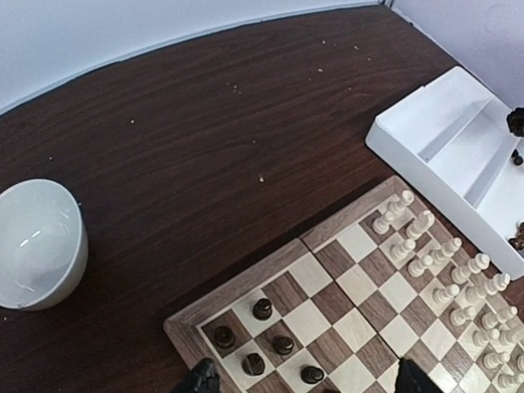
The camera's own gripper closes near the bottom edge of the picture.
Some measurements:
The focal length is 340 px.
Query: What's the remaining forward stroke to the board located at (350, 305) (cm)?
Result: 15.9 cm.
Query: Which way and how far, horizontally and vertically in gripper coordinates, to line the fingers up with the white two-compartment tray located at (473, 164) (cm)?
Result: 23.8 cm right / 4.8 cm down.
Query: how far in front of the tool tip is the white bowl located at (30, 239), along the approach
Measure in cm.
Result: 14.5 cm.
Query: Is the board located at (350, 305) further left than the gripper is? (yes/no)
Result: No.
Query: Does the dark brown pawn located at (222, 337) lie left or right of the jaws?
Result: Left.
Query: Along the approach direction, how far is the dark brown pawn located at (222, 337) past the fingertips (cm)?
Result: 11.6 cm.
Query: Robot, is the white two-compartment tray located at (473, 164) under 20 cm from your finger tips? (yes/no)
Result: No.
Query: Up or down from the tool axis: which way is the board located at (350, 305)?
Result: Down.
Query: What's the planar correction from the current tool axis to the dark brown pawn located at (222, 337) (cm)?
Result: 6.6 cm left / 11.0 cm down.
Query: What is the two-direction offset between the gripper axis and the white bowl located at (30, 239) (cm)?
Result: 26.3 cm left / 4.8 cm down.
